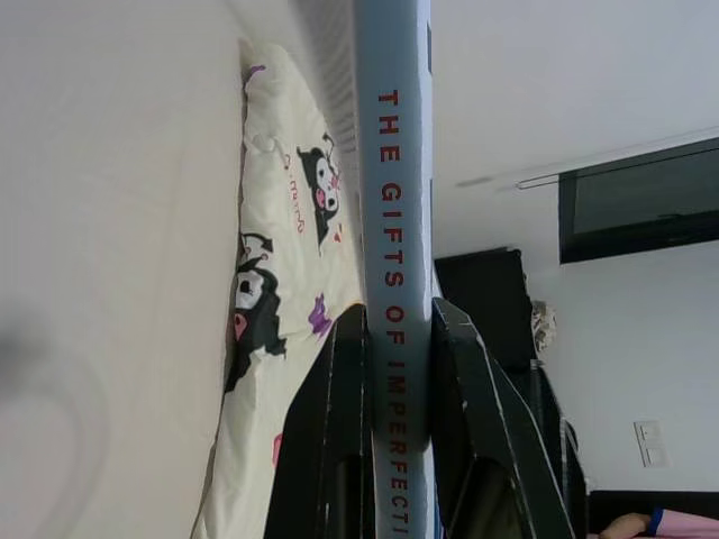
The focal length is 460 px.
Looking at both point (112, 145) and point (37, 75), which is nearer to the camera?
point (37, 75)

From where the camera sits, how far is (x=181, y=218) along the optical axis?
1.794ft

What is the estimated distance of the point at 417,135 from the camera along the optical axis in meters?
0.08

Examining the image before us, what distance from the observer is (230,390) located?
572 millimetres

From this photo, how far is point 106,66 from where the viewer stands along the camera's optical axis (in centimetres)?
47.3

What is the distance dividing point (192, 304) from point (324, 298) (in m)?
0.39

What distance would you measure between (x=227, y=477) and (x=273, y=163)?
454 millimetres

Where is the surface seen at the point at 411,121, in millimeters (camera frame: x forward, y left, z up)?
(77, -8, 25)

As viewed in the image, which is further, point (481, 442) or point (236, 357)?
point (236, 357)

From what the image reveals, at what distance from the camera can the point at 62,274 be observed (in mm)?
387

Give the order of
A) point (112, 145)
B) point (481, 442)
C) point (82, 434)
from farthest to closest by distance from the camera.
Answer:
point (112, 145) → point (82, 434) → point (481, 442)

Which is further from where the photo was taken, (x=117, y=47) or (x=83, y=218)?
(x=117, y=47)

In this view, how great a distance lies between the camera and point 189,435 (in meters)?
0.49

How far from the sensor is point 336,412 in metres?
0.07

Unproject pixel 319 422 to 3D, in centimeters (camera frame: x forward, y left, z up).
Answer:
(6.9, 0.7, -2.3)

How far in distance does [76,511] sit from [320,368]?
39.6 cm

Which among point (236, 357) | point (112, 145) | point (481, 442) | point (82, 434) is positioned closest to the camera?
point (481, 442)

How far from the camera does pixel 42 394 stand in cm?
35.4

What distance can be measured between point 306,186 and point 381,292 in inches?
32.13

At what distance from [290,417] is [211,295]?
534 millimetres

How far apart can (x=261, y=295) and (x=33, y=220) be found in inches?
11.71

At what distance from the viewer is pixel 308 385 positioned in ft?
0.25

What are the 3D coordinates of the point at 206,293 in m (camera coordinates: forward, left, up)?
(0.565, 0.192, -0.031)
